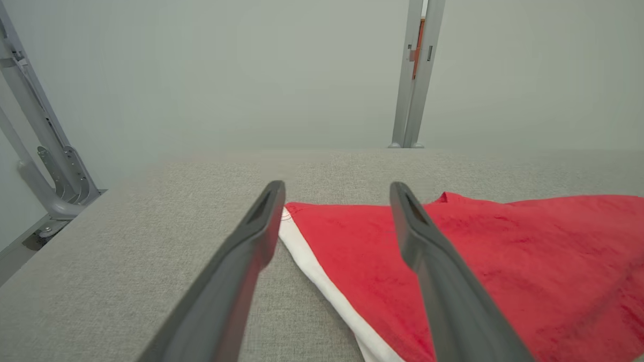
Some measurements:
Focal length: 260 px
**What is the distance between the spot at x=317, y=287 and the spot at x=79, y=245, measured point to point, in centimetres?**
About 26.7 centimetres

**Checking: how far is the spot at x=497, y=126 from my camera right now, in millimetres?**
About 721 millimetres

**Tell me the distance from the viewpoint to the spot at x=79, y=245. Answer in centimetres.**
About 28.1 centimetres

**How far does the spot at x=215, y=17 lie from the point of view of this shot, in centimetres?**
About 59.7 centimetres

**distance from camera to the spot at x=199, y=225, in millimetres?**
About 291 millimetres

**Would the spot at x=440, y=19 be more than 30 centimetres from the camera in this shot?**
Yes

